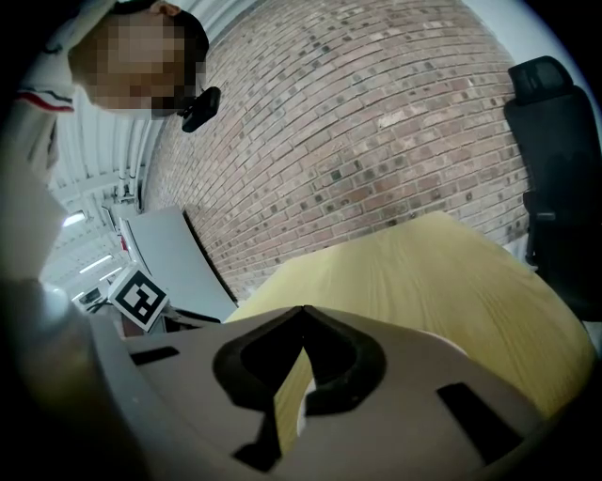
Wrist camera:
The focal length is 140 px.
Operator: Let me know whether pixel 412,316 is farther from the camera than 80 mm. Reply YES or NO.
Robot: YES.
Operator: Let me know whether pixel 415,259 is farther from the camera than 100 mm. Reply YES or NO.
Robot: YES.
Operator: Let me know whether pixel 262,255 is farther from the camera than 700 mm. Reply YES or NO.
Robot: YES.
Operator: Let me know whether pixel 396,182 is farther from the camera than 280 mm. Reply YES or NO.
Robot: YES.
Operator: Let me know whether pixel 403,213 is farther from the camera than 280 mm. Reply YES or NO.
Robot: YES.
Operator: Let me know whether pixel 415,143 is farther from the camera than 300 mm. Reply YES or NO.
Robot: YES.
